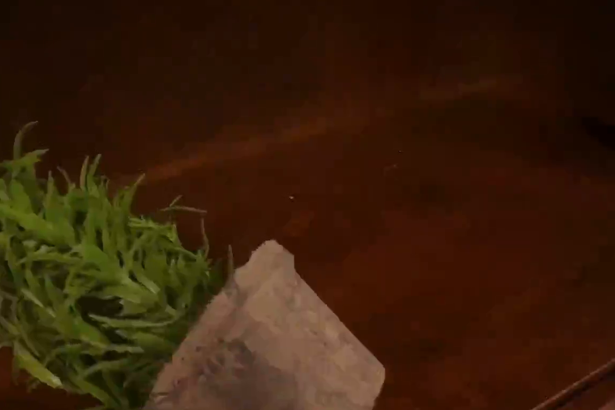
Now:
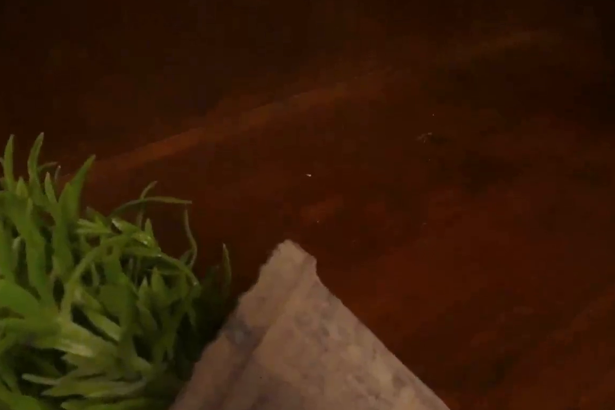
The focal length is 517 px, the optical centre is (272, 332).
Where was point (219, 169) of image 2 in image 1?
[216, 187]
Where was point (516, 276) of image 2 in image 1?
[451, 280]
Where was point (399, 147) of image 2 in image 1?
[368, 175]
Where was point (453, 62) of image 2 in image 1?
[423, 104]
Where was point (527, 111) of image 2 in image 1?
[481, 147]
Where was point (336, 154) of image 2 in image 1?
[314, 179]
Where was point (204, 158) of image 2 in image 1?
[205, 178]
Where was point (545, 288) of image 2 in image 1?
[474, 290]
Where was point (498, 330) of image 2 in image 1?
[431, 320]
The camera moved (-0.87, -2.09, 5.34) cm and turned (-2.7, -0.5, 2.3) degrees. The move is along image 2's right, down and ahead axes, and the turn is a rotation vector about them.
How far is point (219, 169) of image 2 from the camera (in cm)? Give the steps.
Match in image 1: (216, 187)
Lens distortion: small
With the camera's turn undone = (216, 187) rotated by (2.7, 0.5, -2.3) degrees = (213, 163)
Parallax in x = 213 - 219 = -6 px, too small to triangulate
Depth by eye: about 28.9 cm
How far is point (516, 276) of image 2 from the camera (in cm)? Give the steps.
Match in image 1: (451, 280)
Lens distortion: small
With the camera's turn undone = (451, 280) rotated by (2.7, 0.5, -2.3) degrees = (454, 248)
Parallax in x = 454 - 516 = -62 px
Pixels from centre = 454 - 272 = 182 px
Depth = (focal length * move right - pixels from centre * move ahead) / parallax = (517 * (-0.87) - 182 * 5.34) / (-62) = (-449.79 - 971.88) / (-62) = -1421.67 / (-62) = 22.9 cm
